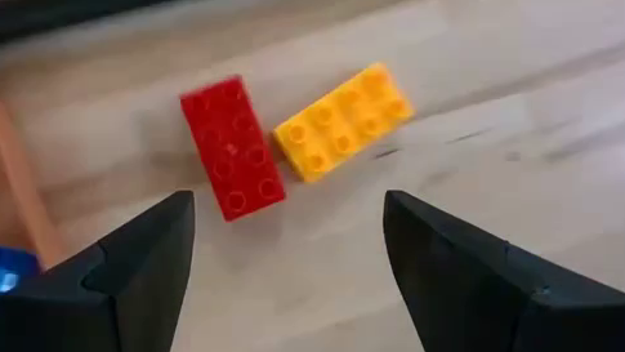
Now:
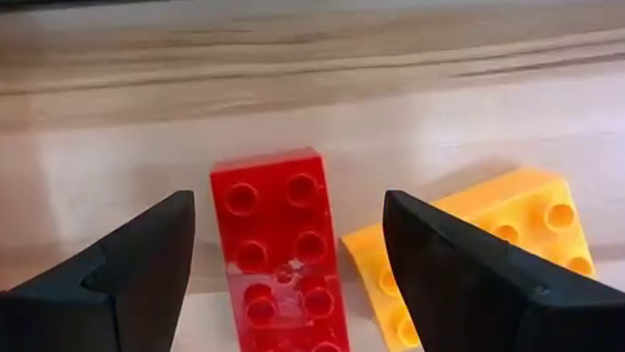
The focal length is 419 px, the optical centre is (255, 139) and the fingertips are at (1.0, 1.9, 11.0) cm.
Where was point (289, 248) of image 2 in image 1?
[233, 131]
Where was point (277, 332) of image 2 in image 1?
[236, 179]
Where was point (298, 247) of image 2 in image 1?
[238, 130]
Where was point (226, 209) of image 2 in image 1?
[191, 116]
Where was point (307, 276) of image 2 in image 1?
[246, 144]
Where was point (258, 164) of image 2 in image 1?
[207, 88]
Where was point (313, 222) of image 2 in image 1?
[245, 114]
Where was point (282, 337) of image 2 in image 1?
[239, 181]
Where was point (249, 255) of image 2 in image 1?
[209, 138]
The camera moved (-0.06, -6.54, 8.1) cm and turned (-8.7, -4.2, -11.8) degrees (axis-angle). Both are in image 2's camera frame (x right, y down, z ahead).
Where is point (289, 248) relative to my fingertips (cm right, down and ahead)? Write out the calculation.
Same point in image 1: (233, 131)
Lens distortion: small
With the camera's turn undone = (233, 131) rotated by (8.7, 4.2, 11.8) degrees = (272, 66)
Disparity in y = 66 - 248 = -182 px
Pixels from centre = 66 - 139 = -73 px
Depth = (focal length * move down - pixels from centre * move ahead) / disparity = (419 * (-6.54) - (-73) * 8.1) / (-182) = (-2740.26 - (-591.3)) / (-182) = -2148.96 / (-182) = 11.8 cm
Right of the camera = (x - centre x) * depth / focal length = (289 - 255) * 11.8 / 419 = 1.0 cm
Down from the camera = (y - centre y) * depth / focal length = (248 - 139) * 11.8 / 419 = 3.1 cm
From the fingertips = (right, down, depth) - fingertips = (1.0, 3.1, 11.8) - (1.0, 1.9, 11.0) = (0.0, 1.2, 0.8) cm
Would closing now pinch that exact spot? maybe
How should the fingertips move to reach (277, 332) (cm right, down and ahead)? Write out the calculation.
Same point in image 1: (236, 179)
Lens distortion: small
With the camera's turn undone = (236, 179) rotated by (8.7, 4.2, 11.8) degrees = (265, 114)
Disparity in y = 114 - 332 = -218 px
Pixels from centre = 114 - 139 = -25 px
Depth = (focal length * move down - pixels from centre * move ahead) / disparity = (419 * (-6.54) - (-25) * 8.1) / (-218) = (-2740.26 - (-202.5)) / (-218) = -2537.76 / (-218) = 11.6 cm
Right of the camera = (x - centre x) * depth / focal length = (277 - 255) * 11.6 / 419 = 0.6 cm
Down from the camera = (y - centre y) * depth / focal length = (332 - 139) * 11.6 / 419 = 5.3 cm
From the fingertips = (right, down, depth) - fingertips = (0.6, 5.3, 11.6) - (1.0, 1.9, 11.0) = (-0.4, 3.4, 0.6) cm
Would closing now pinch that exact spot? no
